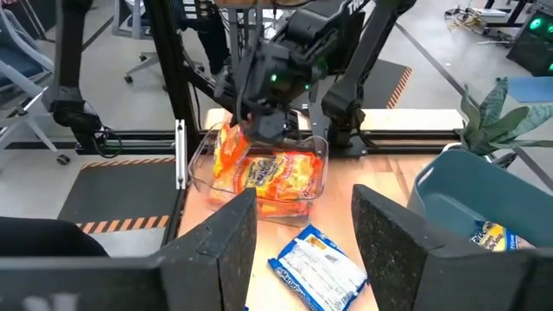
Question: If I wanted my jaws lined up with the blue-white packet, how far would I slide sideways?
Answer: Right: 58 mm

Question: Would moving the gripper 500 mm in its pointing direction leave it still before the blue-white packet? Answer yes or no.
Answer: No

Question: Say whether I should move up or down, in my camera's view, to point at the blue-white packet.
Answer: Down

